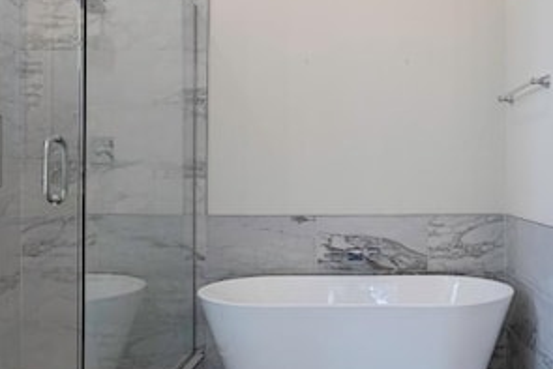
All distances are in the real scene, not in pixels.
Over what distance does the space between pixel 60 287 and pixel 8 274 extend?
45 centimetres

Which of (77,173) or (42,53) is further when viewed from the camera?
(42,53)

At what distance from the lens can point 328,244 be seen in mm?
3123

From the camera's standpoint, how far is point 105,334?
2347 mm

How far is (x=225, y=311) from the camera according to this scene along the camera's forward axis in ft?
8.01

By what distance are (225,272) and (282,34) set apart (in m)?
1.23

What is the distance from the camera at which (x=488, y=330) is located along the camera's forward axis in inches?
93.5

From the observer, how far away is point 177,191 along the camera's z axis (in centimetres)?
310

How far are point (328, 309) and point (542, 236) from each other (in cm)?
88

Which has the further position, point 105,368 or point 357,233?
point 357,233

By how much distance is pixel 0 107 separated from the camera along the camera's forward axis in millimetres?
2828

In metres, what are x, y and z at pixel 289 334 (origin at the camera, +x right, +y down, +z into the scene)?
(0.06, 0.57, 2.39)

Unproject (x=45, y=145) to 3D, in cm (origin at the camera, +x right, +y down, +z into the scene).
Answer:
(-87, -15, 252)

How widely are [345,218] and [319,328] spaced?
85 cm

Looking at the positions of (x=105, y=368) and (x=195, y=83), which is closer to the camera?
(x=105, y=368)

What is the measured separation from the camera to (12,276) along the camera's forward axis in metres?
2.93

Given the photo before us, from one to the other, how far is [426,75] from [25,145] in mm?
1863

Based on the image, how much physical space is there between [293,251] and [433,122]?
0.96 meters

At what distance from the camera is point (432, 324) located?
2322 mm

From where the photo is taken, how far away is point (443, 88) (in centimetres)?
304

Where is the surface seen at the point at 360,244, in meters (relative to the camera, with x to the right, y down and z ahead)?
(0.43, 0.30, 3.10)
